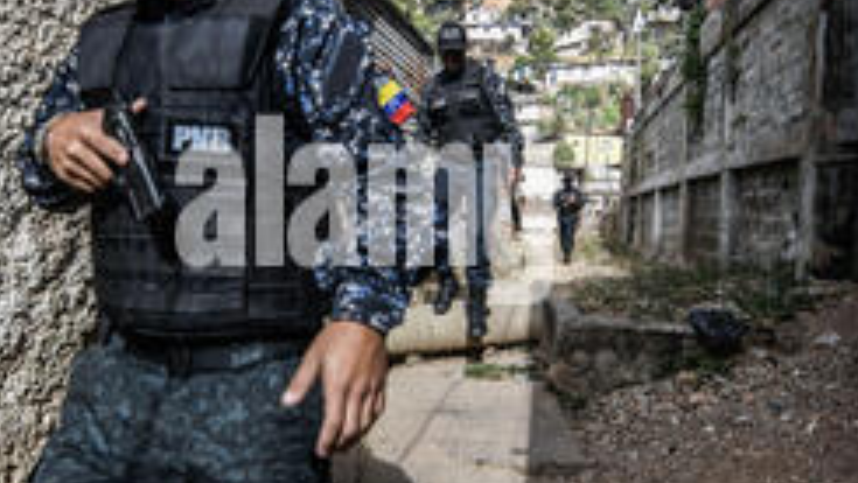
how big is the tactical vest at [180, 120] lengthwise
Approximately 49.4 cm.

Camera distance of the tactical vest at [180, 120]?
Approximately 118.7 cm.

